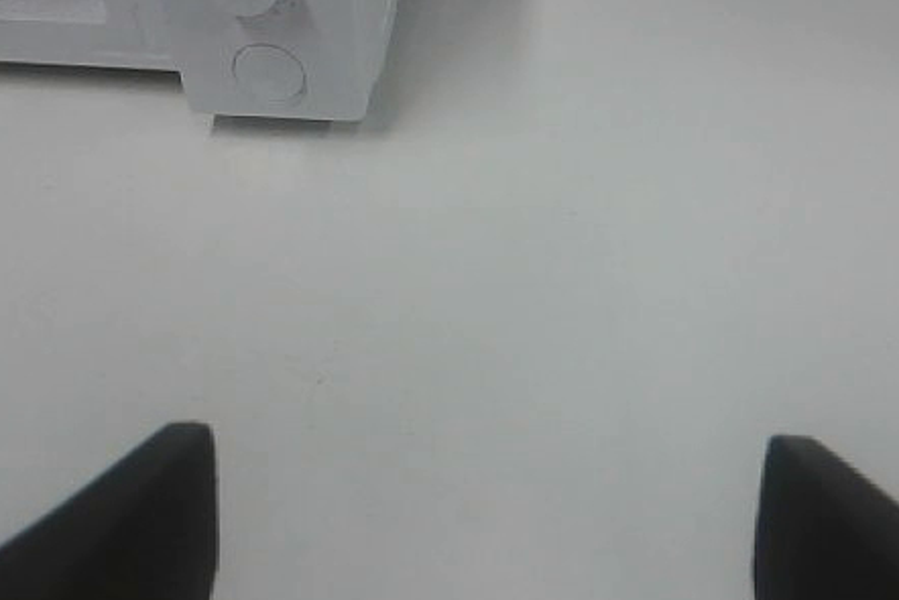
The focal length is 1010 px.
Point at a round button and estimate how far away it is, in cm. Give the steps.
Pixel: (267, 70)
Edge pixels: (234, 76), (304, 76)
Apparent span = 304 - 234 = 70 px
Real span ≈ 3.5 cm
Distance from the camera = focal length · real span / apparent span = 1010 · 3.5 / 70 = 50.5 cm
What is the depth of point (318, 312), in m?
0.46
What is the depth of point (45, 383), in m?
0.43
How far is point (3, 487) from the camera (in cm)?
39.4
